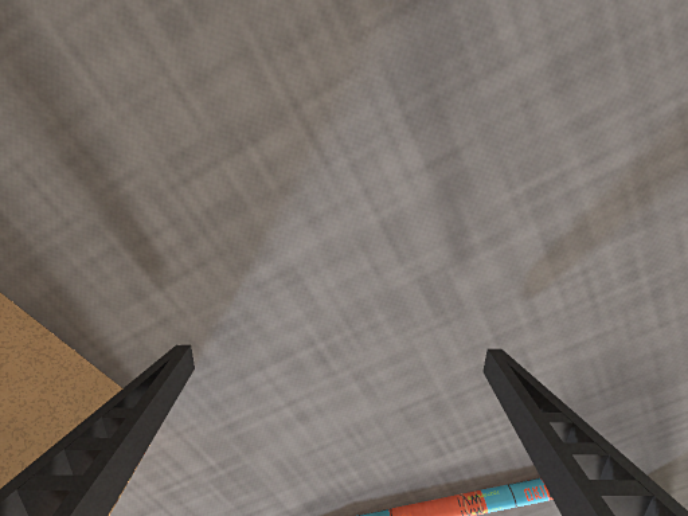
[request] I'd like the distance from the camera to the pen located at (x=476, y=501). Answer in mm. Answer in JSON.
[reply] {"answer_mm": 146}
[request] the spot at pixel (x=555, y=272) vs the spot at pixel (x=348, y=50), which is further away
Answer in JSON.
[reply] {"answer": "spot at pixel (x=555, y=272)"}
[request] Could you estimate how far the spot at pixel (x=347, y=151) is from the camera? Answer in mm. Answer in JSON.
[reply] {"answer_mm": 99}
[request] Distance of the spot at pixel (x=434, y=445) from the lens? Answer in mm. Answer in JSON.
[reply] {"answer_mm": 141}
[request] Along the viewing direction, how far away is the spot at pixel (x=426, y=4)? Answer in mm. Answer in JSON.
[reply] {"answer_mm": 87}
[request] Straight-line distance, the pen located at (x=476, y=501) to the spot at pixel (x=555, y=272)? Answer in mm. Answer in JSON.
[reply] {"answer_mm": 103}
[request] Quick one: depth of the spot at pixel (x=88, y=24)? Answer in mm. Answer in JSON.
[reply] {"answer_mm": 87}
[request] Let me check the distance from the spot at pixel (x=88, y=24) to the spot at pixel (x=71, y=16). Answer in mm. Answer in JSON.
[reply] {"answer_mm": 4}
